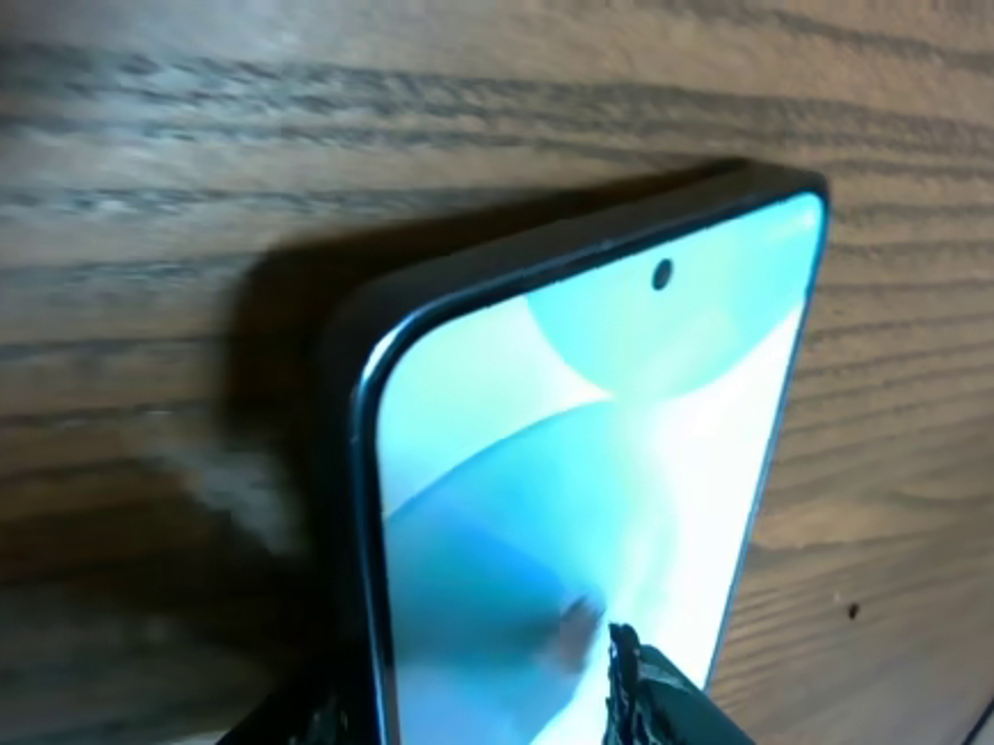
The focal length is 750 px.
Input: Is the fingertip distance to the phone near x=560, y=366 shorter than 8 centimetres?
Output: yes
